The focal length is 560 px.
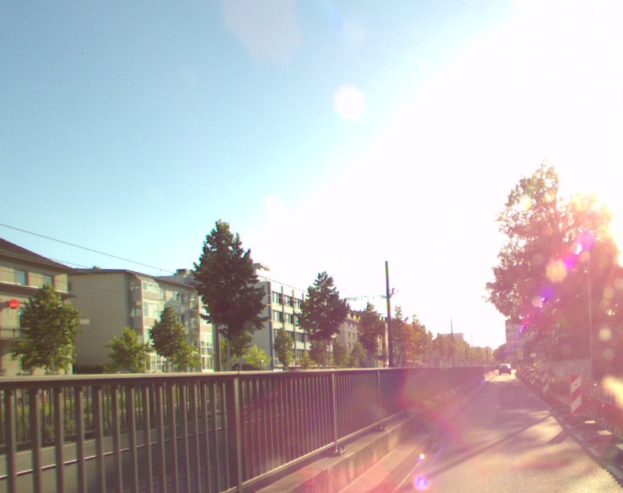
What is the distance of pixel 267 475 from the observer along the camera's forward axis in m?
4.90

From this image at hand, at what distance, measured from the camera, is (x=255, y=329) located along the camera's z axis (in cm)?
2011

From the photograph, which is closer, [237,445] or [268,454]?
[237,445]

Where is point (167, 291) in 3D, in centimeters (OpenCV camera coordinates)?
(-1668, 598, 7917)

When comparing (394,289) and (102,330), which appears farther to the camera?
(102,330)

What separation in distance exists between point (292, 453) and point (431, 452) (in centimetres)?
480

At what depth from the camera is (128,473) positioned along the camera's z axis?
11.0 ft

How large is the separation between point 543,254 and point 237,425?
46.6 meters

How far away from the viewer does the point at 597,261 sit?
154 feet

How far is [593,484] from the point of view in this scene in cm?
607

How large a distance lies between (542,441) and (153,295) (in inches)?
2656

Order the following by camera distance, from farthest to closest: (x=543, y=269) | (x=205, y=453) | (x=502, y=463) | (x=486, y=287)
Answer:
(x=486, y=287), (x=543, y=269), (x=502, y=463), (x=205, y=453)

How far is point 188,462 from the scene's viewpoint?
3.92 meters

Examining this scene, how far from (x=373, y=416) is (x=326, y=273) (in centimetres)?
2071

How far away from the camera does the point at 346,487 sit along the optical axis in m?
6.29

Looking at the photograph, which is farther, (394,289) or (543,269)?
(543,269)

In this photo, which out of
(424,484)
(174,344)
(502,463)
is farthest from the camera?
(174,344)

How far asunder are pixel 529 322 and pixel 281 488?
51107 millimetres

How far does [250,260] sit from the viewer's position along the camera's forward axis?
20.5 m

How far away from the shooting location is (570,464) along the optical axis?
7464 millimetres

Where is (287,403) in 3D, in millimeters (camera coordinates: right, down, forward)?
(-231, 1469, 5589)

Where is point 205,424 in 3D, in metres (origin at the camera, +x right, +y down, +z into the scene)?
(-0.71, 1.23, 4.20)

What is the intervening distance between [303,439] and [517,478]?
3.14 metres
